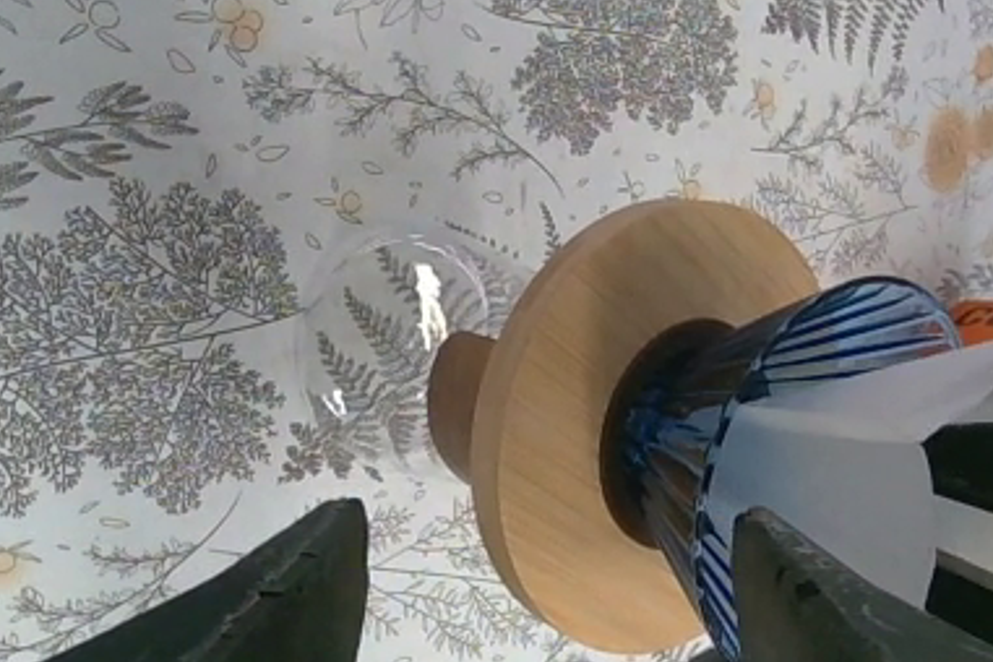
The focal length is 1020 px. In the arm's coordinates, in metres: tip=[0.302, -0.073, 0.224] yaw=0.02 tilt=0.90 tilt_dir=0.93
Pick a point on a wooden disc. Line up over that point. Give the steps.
Wooden disc: at (660, 264)
Going straight down, the gripper lands at: (127, 338)
Gap right in the image ≈ 0.086 m
Gap up in the image ≈ 0.029 m
Image right, in the arm's axes = (cos(yaw), sin(yaw)) = (cos(0.02), sin(0.02)) = (1.000, 0.020)
Image up, in the arm's axes = (-sin(yaw), cos(yaw)) = (-0.020, 1.000)
Move = gap right * image right + gap up * image up = 0.086 * (1.000, 0.020) + 0.029 * (-0.020, 1.000) = (0.085, 0.031) m
Target = tip + move = (0.302, -0.073) + (0.085, 0.031) = (0.387, -0.042) m
Distance to move = sqrt(0.085^2 + 0.031^2) = 0.090 m
Lined up before the move (within 0.02 m)? 0.090 >= 0.02, so no
